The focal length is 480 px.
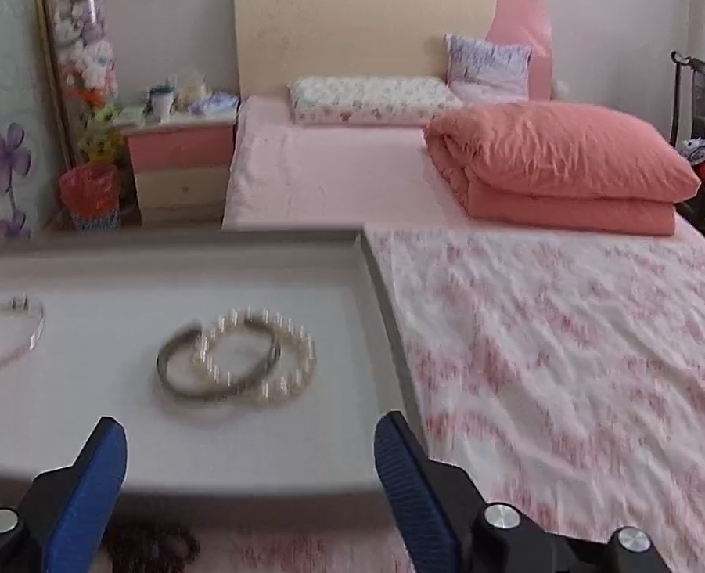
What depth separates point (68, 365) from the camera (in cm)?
24.3

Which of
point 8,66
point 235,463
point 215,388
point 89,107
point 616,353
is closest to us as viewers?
point 235,463

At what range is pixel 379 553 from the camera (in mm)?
175

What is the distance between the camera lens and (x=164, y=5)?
1748 millimetres

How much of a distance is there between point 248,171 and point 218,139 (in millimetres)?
590

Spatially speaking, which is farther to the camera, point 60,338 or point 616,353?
point 616,353

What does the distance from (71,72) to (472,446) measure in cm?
213.3

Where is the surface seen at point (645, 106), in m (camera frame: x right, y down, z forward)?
(1.788, -1.032, 2.325)

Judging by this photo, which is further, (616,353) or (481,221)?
(481,221)

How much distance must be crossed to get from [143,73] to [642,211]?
2021 mm

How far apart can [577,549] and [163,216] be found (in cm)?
206.7

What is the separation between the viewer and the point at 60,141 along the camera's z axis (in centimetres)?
191.0

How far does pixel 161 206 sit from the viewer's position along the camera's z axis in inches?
75.02

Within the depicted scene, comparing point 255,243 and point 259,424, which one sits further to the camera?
point 255,243

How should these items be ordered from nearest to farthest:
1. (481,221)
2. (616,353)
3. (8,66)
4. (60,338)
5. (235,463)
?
1. (235,463)
2. (60,338)
3. (616,353)
4. (481,221)
5. (8,66)

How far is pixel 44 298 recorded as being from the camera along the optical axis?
29.3cm

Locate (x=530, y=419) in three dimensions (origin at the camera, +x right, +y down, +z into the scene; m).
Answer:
(0.097, 0.069, 0.239)

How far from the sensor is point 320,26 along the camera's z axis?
1865mm

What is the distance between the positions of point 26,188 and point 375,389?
194.4 cm

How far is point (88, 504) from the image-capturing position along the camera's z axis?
75mm

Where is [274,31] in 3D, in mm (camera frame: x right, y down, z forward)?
(-288, -1091, 1845)

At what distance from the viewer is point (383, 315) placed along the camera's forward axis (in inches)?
10.56

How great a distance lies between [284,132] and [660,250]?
4.552 feet
